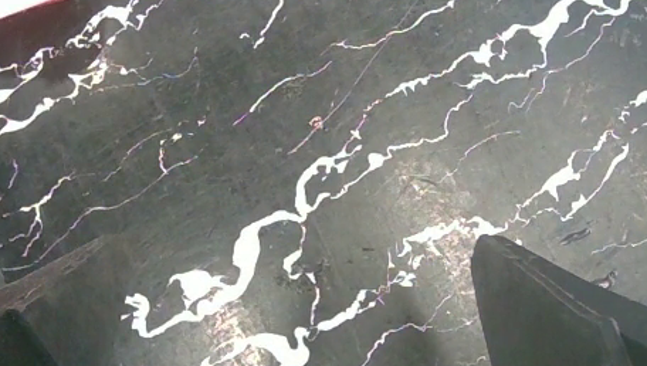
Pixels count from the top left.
Operator: How far is point <349, 244> from where the picture was taken?
Robot: 27 centimetres
Operator: Range to point <481, 210>?
Robot: 27 centimetres
Operator: Depth to point <12, 180>, please.
Robot: 29 centimetres
Operator: What's the z-distance of point <277, 322> from the camera?
Robot: 27 centimetres
Operator: does the camera sit more than 20 centimetres from point <109, 172>
Answer yes or no.
Robot: Yes
